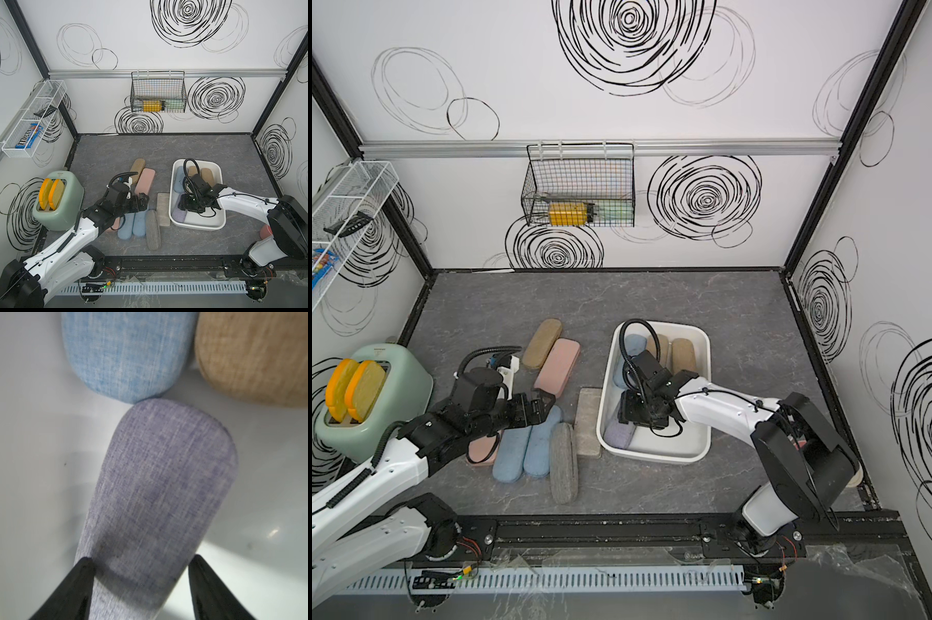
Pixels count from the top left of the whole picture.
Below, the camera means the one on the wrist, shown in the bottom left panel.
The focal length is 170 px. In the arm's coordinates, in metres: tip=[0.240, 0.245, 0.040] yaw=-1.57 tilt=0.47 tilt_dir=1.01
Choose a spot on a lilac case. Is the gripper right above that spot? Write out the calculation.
Lilac case: at (161, 485)
Going straight down, the gripper lands at: (142, 563)
Offset right in the picture ≈ 0.012 m
Offset up in the picture ≈ 0.047 m
Picture right, in the arm's axes = (cos(yaw), sin(yaw)) = (cos(-1.57), sin(-1.57)) = (0.001, -1.000)
Picture up, in the arm's axes = (-sin(yaw), cos(yaw)) = (1.000, 0.001)
Move = offset right * picture right + offset up * picture up = 0.012 * (0.001, -1.000) + 0.047 * (1.000, 0.001) = (0.047, -0.012) m
Target = tip + move = (0.240, 0.245) + (0.047, -0.012) = (0.287, 0.233) m
Distance to move = sqrt(0.047^2 + (-0.012)^2) = 0.049 m
Lined up (within 0.02 m)? 0.049 >= 0.02, so no
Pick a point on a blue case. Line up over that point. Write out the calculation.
Blue case: at (126, 354)
Going straight down, the gripper lands at: (142, 563)
Offset right in the picture ≈ -0.004 m
Offset up in the picture ≈ 0.096 m
Picture right, in the arm's axes = (cos(yaw), sin(yaw)) = (cos(-1.57), sin(-1.57)) = (0.001, -1.000)
Picture up, in the arm's axes = (-sin(yaw), cos(yaw)) = (1.000, 0.001)
Move = offset right * picture right + offset up * picture up = -0.004 * (0.001, -1.000) + 0.096 * (1.000, 0.001) = (0.096, 0.004) m
Target = tip + move = (0.240, 0.245) + (0.096, 0.004) = (0.336, 0.249) m
Distance to move = sqrt(0.096^2 + 0.004^2) = 0.096 m
Already lined up (within 0.02 m)? 0.096 >= 0.02, so no
